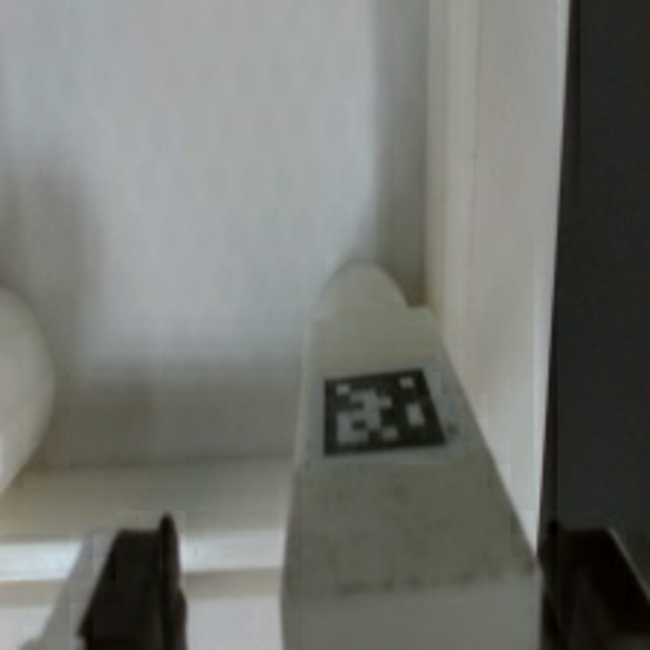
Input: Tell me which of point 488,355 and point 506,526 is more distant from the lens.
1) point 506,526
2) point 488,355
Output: 2
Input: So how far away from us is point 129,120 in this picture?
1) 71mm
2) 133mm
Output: 2
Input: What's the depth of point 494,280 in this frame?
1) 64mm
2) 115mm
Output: 2
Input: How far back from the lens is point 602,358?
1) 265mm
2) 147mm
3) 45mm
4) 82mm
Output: 2
